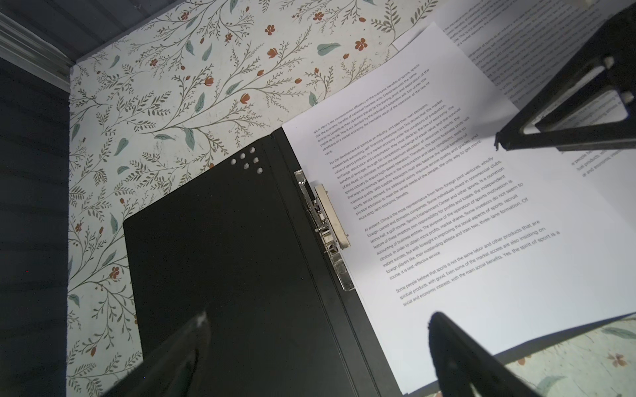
If the page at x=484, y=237 were moved to the opposite side of the gripper, would it then be to the right of the gripper from the camera's view?
no
Would a rightward swipe starting at the page, as seen by the camera, head toward the metal clip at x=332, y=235?
no
